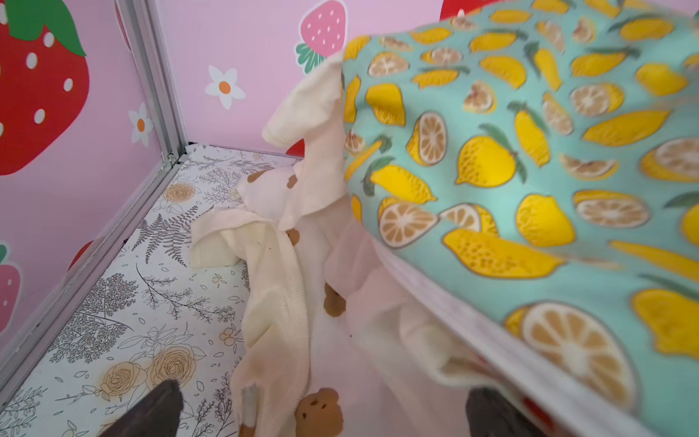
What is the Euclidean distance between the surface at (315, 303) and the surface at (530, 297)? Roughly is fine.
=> That's roughly 7 inches.
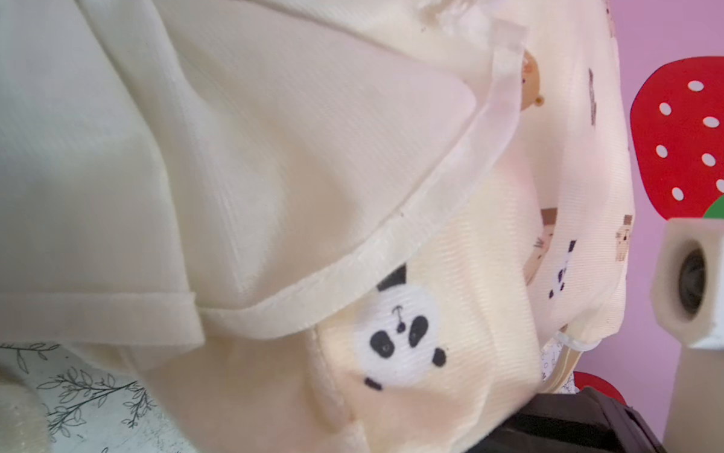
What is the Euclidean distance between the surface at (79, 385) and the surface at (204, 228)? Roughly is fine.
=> That's roughly 4 inches.
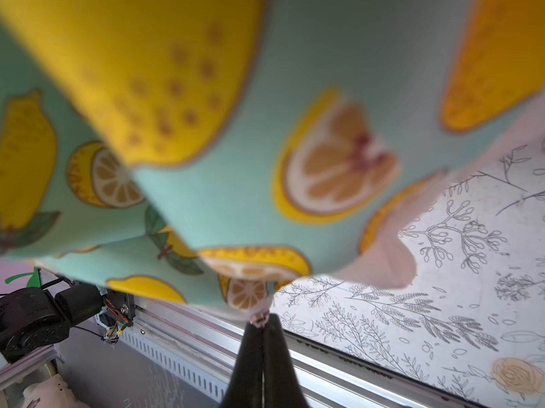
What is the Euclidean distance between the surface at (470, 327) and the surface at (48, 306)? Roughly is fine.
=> That's roughly 22 inches.
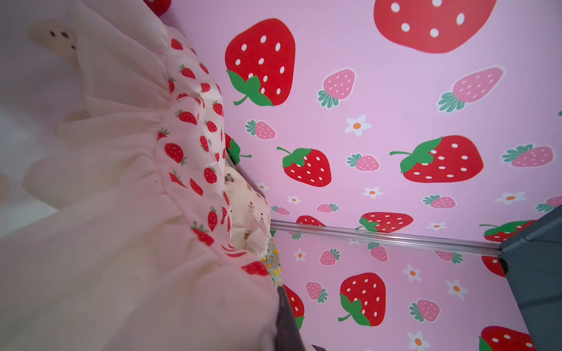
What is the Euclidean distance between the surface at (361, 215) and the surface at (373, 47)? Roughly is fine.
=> That's roughly 23 inches.
